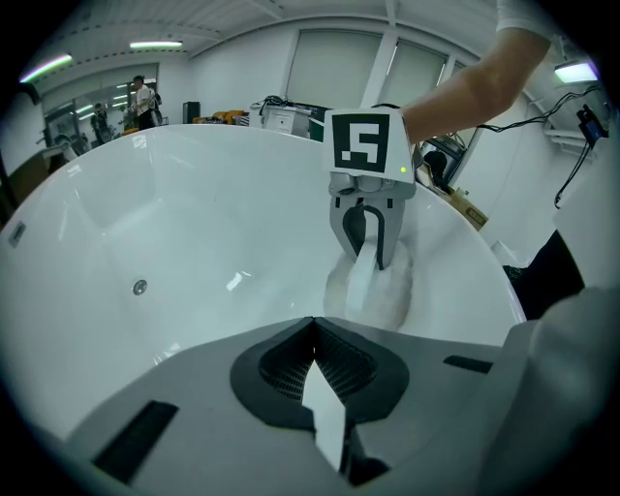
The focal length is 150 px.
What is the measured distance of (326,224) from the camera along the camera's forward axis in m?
0.327

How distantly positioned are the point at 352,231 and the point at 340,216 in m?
0.029

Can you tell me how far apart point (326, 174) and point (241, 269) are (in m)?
0.411

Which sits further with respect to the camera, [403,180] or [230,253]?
[230,253]

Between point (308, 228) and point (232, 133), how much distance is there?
342 mm

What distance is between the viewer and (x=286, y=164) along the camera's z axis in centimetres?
30.3

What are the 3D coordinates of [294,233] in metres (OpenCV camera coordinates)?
(-0.045, -0.035, 0.377)

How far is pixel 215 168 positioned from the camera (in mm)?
387

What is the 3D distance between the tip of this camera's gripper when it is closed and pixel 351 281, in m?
0.084

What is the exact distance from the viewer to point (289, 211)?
1.164 feet

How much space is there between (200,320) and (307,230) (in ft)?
1.459

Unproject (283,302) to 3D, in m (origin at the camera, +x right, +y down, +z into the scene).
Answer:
(-0.088, 0.175, 0.440)

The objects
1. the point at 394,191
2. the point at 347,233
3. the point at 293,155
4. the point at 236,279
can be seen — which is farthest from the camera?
the point at 236,279

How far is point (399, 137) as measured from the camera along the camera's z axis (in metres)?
0.091

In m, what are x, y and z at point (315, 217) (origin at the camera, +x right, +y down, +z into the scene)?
(0.009, -0.069, 0.333)

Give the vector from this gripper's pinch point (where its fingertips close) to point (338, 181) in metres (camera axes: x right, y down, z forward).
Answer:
(0.021, -0.123, 0.036)

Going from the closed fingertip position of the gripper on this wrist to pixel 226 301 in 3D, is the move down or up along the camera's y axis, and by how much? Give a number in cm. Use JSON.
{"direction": "down", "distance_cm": 13.0}

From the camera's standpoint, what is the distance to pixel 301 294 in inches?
16.62

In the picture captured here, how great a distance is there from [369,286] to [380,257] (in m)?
0.043

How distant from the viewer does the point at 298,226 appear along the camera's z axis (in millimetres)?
361

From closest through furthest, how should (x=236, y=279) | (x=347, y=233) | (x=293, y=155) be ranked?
(x=347, y=233) → (x=293, y=155) → (x=236, y=279)

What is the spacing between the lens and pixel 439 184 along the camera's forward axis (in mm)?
1587

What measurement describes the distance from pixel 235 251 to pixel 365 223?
0.440m

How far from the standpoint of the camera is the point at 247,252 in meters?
0.463

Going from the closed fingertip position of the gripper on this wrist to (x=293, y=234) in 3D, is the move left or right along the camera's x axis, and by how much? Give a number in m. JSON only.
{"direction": "left", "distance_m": 0.056}

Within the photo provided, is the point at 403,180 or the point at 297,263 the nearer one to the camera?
the point at 403,180

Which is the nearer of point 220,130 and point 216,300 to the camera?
point 220,130
